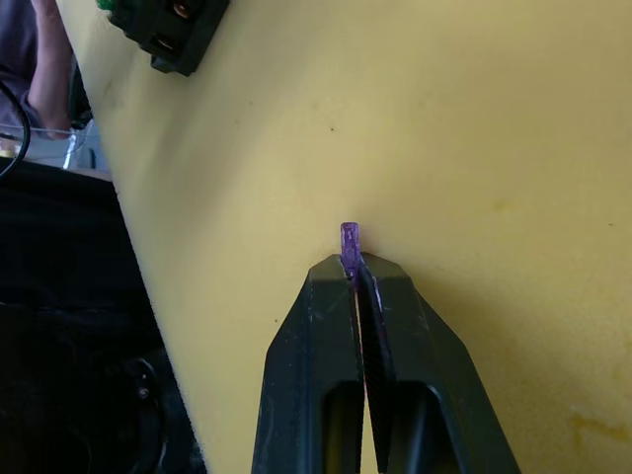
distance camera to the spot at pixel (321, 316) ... 0.068 meters
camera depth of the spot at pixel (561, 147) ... 0.074 meters
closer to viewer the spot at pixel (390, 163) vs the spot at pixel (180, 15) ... The spot at pixel (390, 163)
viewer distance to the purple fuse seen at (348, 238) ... 0.099 meters
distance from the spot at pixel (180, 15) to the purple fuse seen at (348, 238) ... 0.124 meters
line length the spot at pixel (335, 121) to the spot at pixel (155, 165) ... 0.129 meters
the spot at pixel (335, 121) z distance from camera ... 0.115 meters
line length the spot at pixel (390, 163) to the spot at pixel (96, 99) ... 0.284 meters
